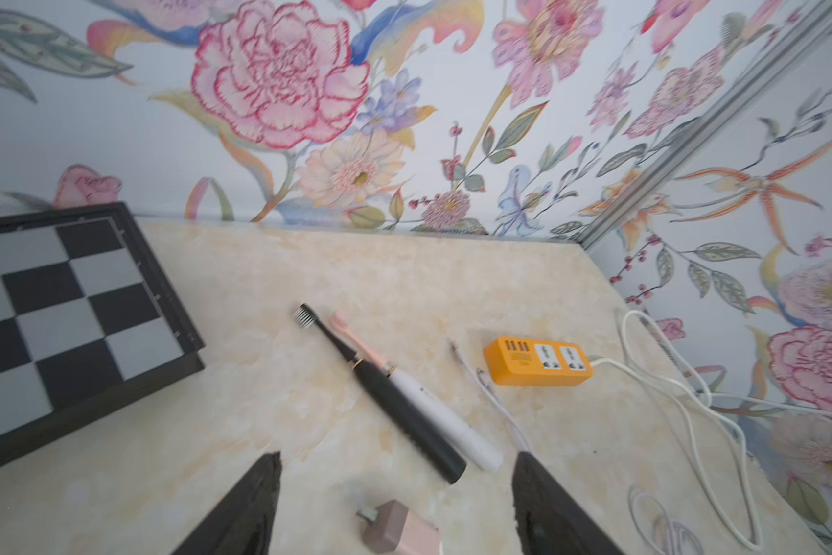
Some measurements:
Need to align with the pink charger block: what's my horizontal and vertical correction (cm)? Tell me briefly.
=> Roughly 0.2 centimetres to the right and 16.3 centimetres down.
Advance the TCP 20 centimetres along its approach direction: would it remain short of the orange power strip? Answer yes or no.
=> Yes.
Compute the distance from the fingertips to the chessboard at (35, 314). I need it in cm. Tell me briefly.
=> 27.4 centimetres in a straight line.
